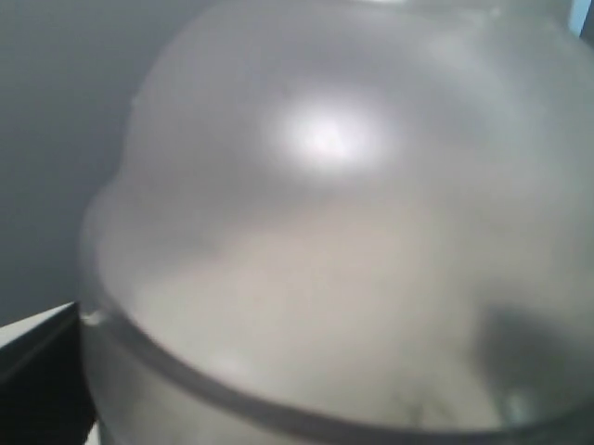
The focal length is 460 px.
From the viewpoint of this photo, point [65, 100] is 22 in away.
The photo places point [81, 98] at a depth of 22 in.
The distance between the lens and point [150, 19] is 24 in.
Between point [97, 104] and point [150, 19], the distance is 5 in.
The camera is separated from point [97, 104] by 23 in.
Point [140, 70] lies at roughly 24 in from the camera.
